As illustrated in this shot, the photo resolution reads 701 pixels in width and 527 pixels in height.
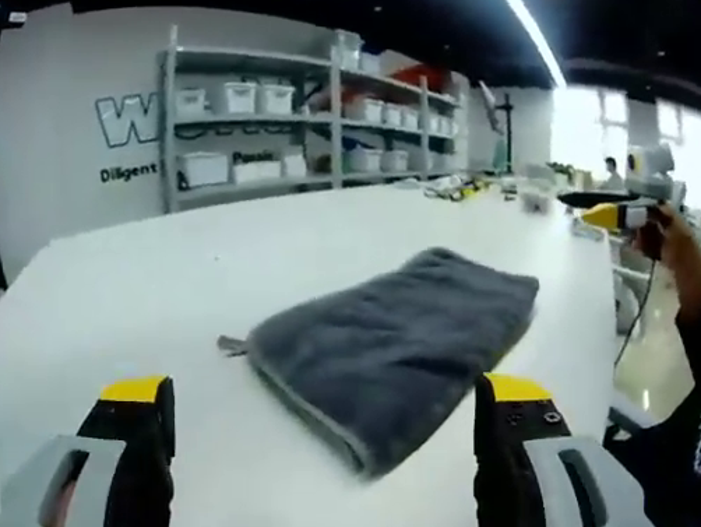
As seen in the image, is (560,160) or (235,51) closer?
(235,51)

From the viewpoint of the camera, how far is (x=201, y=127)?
7.940 feet

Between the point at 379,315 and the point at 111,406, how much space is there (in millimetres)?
242

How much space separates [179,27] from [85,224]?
221.8cm

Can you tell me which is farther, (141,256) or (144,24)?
(144,24)

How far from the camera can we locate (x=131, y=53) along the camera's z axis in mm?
1687

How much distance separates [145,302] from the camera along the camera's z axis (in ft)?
1.10

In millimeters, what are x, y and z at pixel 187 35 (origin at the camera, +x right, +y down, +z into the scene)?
(-1623, -2359, 2033)

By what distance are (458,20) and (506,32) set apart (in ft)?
2.71

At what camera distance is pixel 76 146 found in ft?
5.21

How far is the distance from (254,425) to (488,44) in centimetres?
545.3

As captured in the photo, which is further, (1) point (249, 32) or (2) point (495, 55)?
(2) point (495, 55)

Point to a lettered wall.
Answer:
(78, 111)

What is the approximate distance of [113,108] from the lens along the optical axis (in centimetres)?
175.0

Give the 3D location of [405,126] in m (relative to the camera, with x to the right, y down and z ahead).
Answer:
(0.782, -1.834, 3.669)

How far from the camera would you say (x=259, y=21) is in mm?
2501

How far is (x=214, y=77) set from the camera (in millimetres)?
2318

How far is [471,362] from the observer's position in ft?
0.70
